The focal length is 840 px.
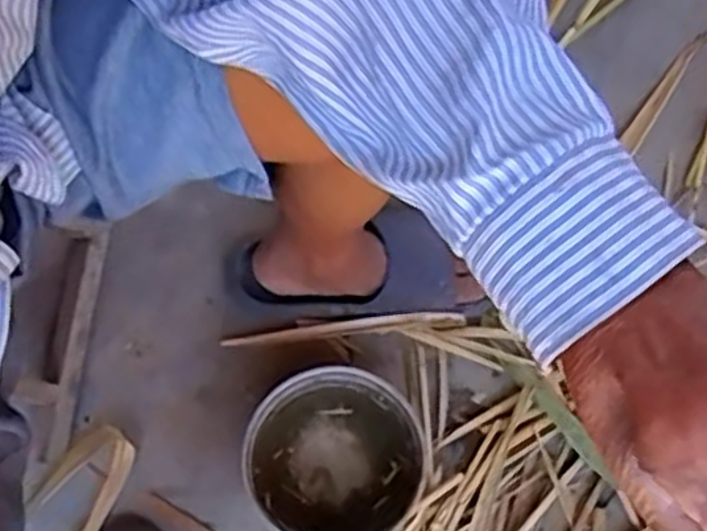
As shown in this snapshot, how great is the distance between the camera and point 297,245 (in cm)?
74.8

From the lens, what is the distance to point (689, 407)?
258 mm

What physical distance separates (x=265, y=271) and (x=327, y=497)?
0.723ft

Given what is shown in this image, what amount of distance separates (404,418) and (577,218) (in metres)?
0.50

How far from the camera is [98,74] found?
0.46 meters

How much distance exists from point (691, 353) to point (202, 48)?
0.24 meters

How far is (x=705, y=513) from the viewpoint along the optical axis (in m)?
0.26

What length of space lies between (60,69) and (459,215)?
258 millimetres

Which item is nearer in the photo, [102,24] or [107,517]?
[102,24]

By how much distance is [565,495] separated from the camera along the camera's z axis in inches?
31.45

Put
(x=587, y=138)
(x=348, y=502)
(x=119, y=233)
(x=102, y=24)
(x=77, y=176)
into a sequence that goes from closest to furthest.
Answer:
(x=587, y=138), (x=102, y=24), (x=77, y=176), (x=348, y=502), (x=119, y=233)

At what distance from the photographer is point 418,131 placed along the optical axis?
0.34 metres

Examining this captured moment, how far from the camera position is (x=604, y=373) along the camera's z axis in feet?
0.97

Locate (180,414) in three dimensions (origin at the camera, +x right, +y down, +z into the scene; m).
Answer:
(-0.170, 0.146, 0.826)

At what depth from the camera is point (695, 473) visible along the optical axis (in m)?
0.26

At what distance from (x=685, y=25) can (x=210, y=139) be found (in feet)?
2.31

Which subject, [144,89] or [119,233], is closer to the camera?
[144,89]

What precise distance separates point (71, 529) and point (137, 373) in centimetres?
15.7

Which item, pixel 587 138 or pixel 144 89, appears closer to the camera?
pixel 587 138

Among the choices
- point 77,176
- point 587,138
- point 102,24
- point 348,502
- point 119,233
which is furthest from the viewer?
point 119,233

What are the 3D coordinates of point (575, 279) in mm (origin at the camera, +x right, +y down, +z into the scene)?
(81, 5, 308)

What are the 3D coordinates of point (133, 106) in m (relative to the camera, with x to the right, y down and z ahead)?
(-0.121, -0.087, 0.468)

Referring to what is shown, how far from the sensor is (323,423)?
80.0cm
